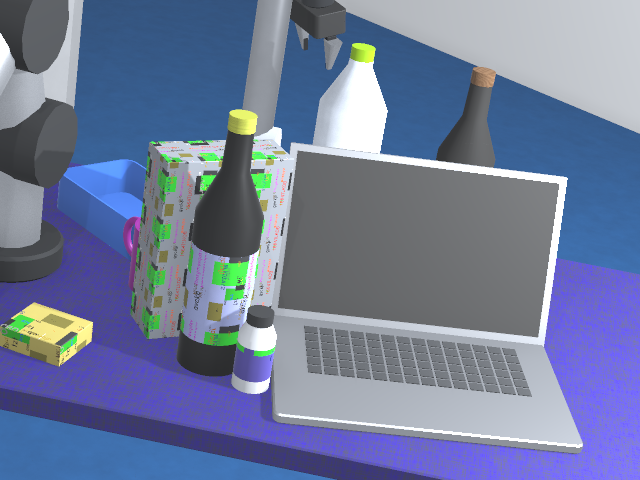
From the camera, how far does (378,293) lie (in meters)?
1.712

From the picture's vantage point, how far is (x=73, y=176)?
192.5 centimetres

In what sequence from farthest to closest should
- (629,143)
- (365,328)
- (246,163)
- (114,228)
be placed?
(629,143)
(114,228)
(365,328)
(246,163)

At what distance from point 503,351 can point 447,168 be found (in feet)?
0.770

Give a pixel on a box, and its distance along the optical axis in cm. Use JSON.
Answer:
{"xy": [45, 334], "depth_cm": 154.4}

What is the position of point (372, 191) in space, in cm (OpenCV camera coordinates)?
(6.4, -5.9, 170.1)

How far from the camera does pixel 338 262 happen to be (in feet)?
5.590

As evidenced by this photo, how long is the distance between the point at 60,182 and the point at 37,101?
0.922ft

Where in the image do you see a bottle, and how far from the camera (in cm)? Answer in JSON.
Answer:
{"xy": [255, 351], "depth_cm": 152.5}

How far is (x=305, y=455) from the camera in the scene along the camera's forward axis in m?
1.464

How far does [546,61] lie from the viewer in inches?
213.63

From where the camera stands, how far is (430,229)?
171.2 centimetres

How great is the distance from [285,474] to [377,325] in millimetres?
1140

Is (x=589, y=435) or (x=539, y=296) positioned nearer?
(x=589, y=435)

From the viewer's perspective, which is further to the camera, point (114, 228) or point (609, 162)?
point (609, 162)

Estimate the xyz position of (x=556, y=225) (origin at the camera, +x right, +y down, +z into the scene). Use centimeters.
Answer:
(29.4, -1.8, 172.8)

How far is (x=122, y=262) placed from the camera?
5.891 feet

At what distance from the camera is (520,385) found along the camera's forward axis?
163.4 cm

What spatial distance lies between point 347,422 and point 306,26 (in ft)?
3.159
